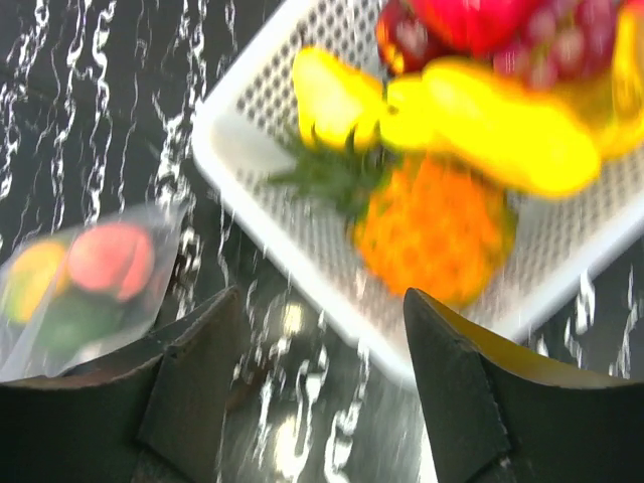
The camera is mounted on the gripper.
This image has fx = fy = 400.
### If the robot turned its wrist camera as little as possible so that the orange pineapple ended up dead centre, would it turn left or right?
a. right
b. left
a.

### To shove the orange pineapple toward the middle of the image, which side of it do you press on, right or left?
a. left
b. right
b.

